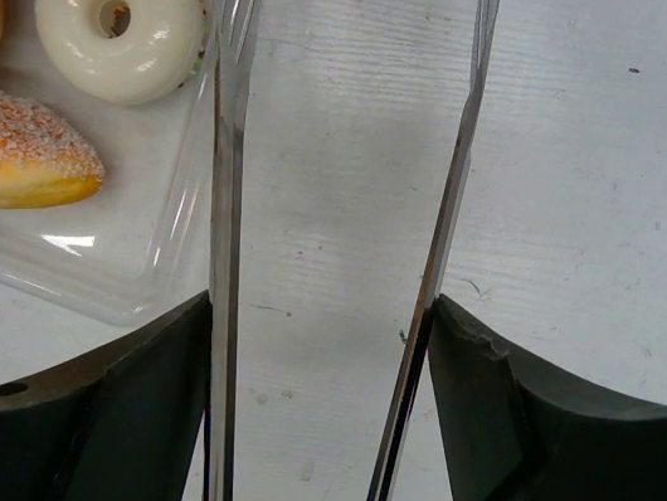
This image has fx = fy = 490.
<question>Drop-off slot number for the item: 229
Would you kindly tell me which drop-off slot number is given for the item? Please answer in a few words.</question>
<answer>Slot 229</answer>
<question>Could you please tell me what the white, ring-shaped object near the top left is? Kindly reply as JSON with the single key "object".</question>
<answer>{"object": "doughnut"}</answer>
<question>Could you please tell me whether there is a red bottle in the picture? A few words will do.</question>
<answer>No, there isn't.</answer>
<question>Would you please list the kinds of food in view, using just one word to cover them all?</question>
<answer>Pastries</answer>
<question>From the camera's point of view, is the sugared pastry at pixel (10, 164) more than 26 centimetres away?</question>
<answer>No.</answer>
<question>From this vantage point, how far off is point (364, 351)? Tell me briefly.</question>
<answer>Measured from the camera, point (364, 351) is 27 centimetres away.</answer>
